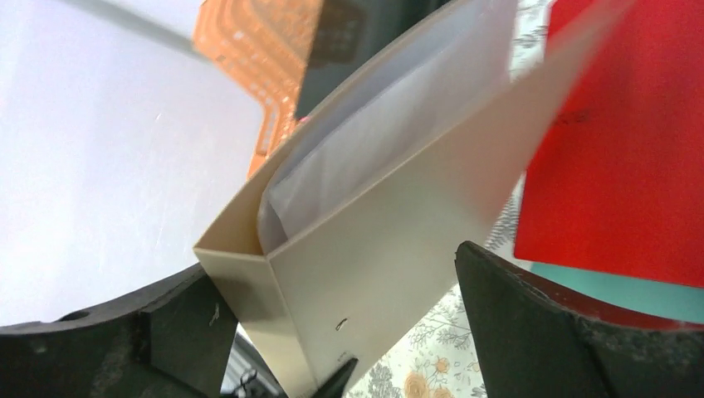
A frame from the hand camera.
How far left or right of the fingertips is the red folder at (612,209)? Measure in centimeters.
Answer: right by 23.0 centimeters
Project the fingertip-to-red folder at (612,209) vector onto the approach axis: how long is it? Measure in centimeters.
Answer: 11.8 centimeters
